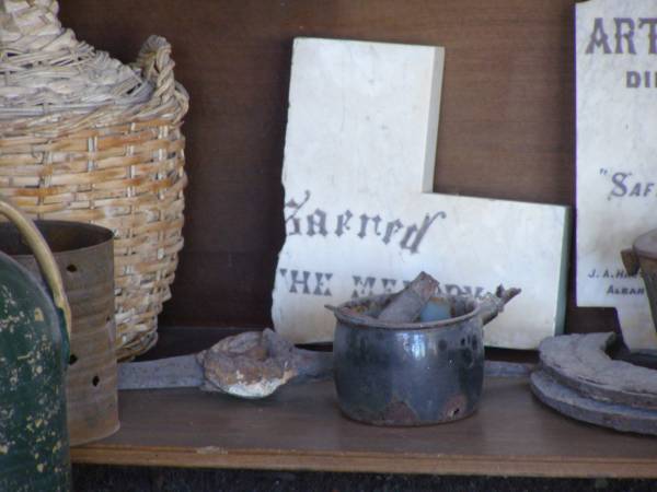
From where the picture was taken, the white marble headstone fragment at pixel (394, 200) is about 2.2 meters away.
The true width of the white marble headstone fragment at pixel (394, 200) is 0.4 meters.
